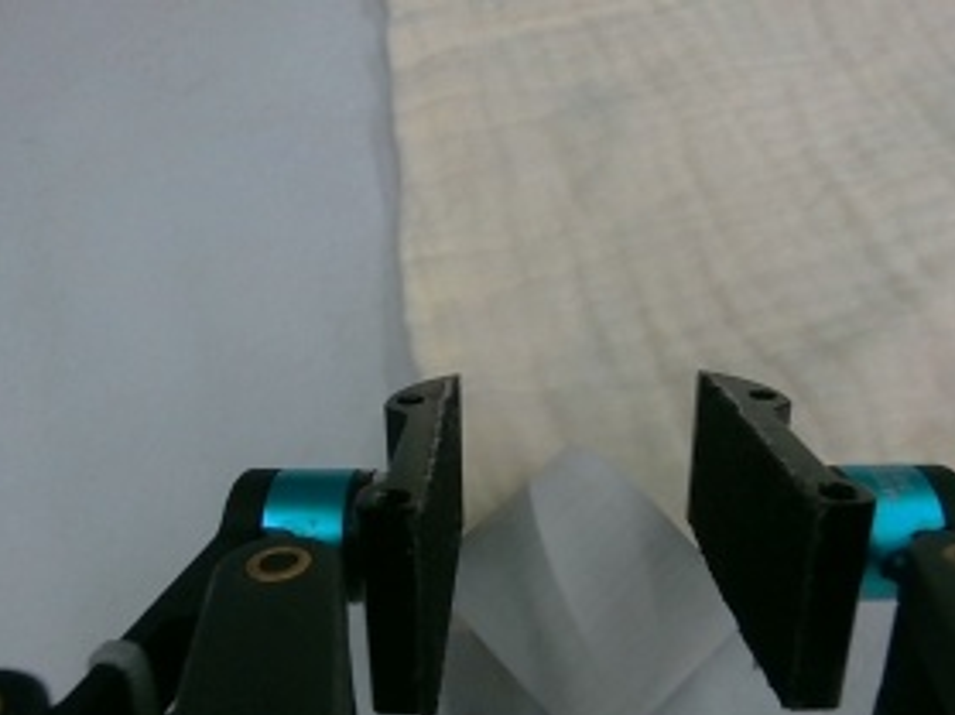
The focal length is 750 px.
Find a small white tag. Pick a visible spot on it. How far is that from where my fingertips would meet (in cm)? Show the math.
Where the fingertips would meet: pixel (561, 453), depth ≈ 11.2 cm
Small white tag: pixel (590, 607), depth ≈ 11.7 cm
Forward = object depth - fingertip depth = 11.7 - 11.2 = 0.5 cm
Right of the fingertips ≈ 0.5 cm
Down from the fingertips ≈ 2.5 cm
Distance = √(forward² + right² + down²) = √(0.5² + 0.5² + 2.5²) = 2.6 cm
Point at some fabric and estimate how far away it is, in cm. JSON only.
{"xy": [867, 203], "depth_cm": 14.5}
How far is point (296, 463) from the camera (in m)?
0.133
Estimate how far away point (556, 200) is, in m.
0.153
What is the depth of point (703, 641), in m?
0.113
